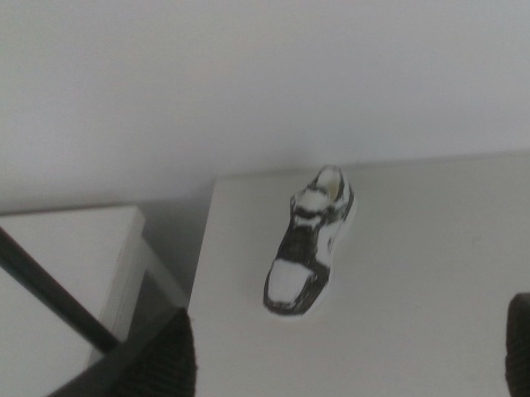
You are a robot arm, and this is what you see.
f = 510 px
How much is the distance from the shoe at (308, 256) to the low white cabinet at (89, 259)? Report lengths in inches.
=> 10.8 in
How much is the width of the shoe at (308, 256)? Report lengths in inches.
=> 1.9 in
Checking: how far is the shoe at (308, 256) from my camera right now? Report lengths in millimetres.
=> 479 mm
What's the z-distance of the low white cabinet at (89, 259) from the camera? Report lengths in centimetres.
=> 58.3 cm
